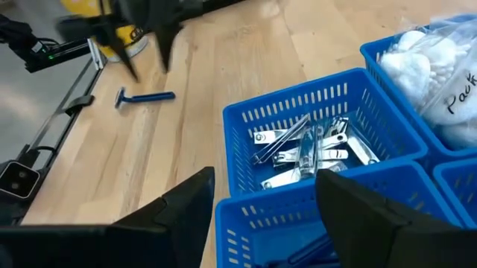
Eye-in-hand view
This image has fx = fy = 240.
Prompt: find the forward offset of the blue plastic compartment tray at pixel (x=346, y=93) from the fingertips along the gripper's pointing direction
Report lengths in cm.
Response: about 16.1 centimetres

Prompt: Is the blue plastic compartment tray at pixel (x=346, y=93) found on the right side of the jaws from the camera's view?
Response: yes

